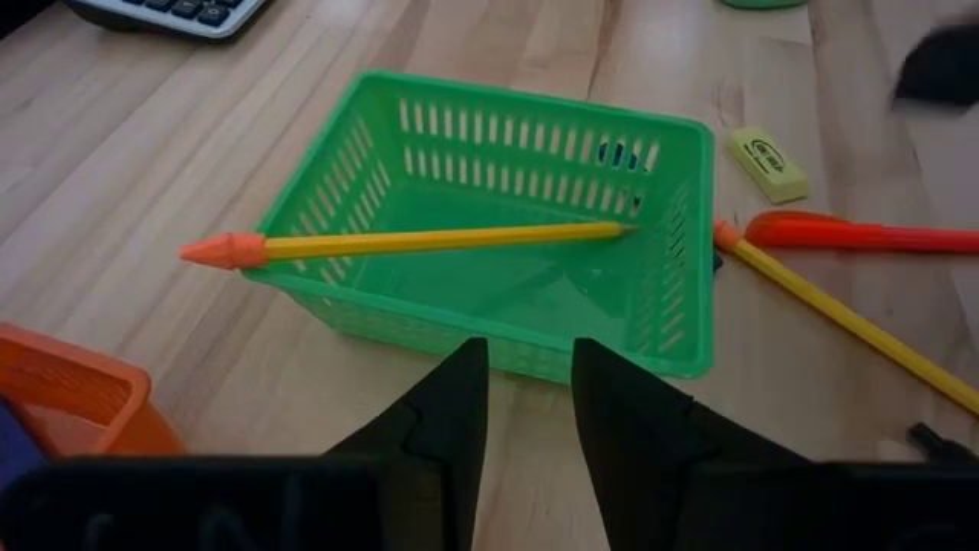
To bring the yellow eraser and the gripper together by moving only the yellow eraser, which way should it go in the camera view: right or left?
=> left
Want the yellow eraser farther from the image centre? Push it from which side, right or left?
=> left
